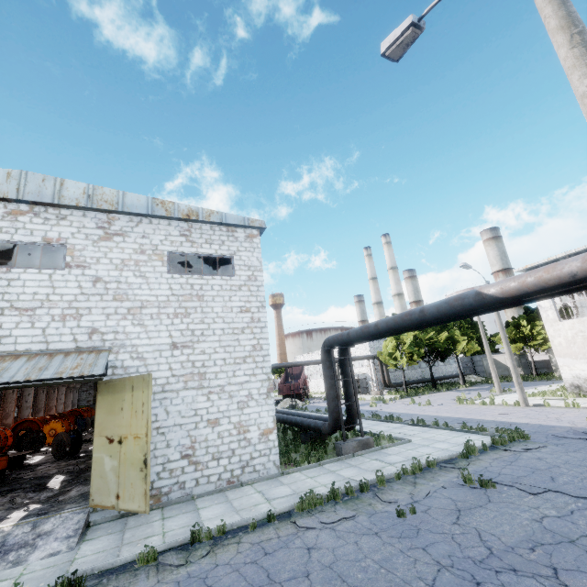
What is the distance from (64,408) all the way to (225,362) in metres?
52.3

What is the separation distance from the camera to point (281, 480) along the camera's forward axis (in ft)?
36.2

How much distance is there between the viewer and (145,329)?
1149 cm

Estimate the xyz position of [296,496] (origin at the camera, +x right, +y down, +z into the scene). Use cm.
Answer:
(10, 648, 936)

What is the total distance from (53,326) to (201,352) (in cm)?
514

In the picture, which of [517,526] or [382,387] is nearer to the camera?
[517,526]

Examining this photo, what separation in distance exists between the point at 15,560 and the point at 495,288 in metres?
13.6

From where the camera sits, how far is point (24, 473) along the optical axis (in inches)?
591

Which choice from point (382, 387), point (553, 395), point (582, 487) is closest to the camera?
point (582, 487)

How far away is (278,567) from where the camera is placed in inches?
235

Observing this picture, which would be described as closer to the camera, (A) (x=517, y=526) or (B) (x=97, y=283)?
(A) (x=517, y=526)

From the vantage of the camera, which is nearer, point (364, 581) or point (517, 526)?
point (364, 581)

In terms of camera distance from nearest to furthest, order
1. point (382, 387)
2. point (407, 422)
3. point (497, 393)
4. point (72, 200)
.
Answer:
point (72, 200) < point (407, 422) < point (497, 393) < point (382, 387)

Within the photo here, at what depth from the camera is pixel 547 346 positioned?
124ft

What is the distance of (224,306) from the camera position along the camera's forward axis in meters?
13.0

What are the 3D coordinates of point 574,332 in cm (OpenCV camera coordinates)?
(2001, 277, 2089)

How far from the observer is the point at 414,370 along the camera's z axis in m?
45.0

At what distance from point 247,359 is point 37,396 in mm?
40020

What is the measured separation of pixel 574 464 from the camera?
9383 millimetres

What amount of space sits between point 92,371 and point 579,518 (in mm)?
13104

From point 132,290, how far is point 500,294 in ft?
40.4

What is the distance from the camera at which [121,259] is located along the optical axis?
11.9 metres

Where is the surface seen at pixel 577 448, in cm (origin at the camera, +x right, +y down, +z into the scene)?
(1049, 571, 1084)
